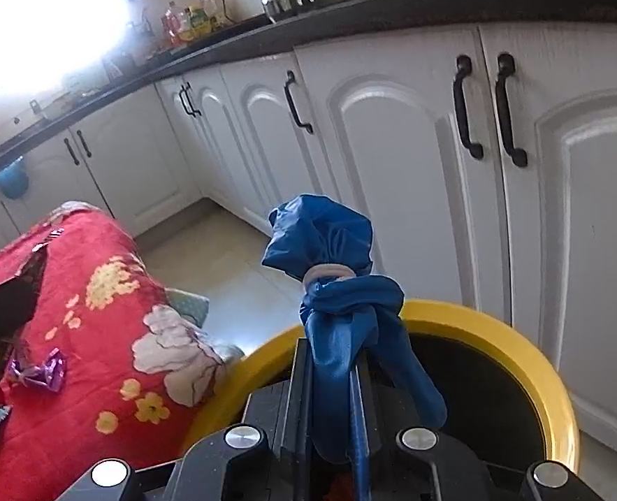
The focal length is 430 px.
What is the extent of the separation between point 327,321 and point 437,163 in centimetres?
47.8

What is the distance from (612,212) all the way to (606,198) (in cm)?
1.6

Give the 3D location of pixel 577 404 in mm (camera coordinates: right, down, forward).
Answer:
(403, 236, 525)

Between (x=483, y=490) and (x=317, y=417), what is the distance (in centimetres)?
5.1

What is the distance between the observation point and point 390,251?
793mm

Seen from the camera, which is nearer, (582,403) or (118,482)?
(118,482)

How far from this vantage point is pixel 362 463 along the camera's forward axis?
0.241ft

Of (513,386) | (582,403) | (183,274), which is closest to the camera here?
(513,386)

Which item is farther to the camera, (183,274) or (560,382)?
(183,274)

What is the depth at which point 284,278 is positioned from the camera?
133.7 cm

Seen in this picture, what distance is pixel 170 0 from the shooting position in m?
1.994

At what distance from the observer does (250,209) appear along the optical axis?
4.749 ft

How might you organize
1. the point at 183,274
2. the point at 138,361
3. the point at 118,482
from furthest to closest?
the point at 183,274, the point at 138,361, the point at 118,482

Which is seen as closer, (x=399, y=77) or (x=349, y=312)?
(x=349, y=312)

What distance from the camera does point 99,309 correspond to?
378 mm

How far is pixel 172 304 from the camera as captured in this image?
0.418 metres

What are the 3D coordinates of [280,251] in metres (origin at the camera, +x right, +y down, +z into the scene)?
(-0.009, 0.000, 0.144)

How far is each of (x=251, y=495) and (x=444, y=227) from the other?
594 millimetres

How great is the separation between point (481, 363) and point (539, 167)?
0.238 m

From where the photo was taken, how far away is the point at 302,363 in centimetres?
10.8

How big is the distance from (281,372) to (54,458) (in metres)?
0.202

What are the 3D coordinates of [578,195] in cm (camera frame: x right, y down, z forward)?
(27.9, -5.7, 37.8)

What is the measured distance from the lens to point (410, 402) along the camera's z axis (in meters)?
0.096
